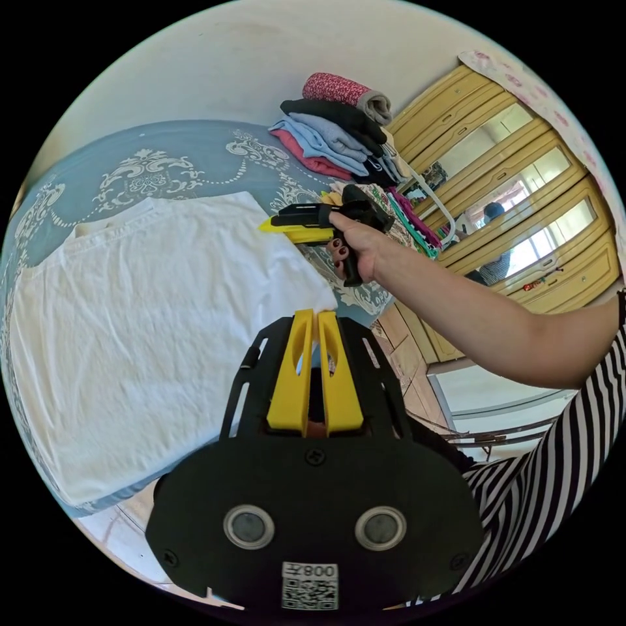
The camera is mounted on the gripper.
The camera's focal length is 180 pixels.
**Looking at this photo, what's the depth of the spot at <235, 177>? Measure in cm.**
38.2 cm

**Camera distance of the spot at <225, 211>? Measure in cm.**
31.6 cm

**Please determine whether the spot at <429, 224> is closer to the camera than the spot at <235, 223>.**
no

**Find the distance between the spot at <422, 334> and the camera. Measure in cm.**
156.6 cm

**how far away is the spot at <433, 211> from the camera in this shot
Measure in cm.**
102.1 cm

